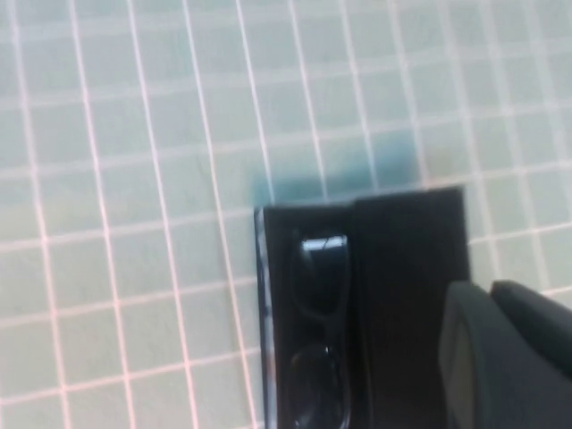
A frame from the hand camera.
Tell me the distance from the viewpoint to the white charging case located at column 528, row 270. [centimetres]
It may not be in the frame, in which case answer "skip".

skip

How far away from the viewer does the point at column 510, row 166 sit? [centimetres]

46.8 cm

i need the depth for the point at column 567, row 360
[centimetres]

8.6 cm

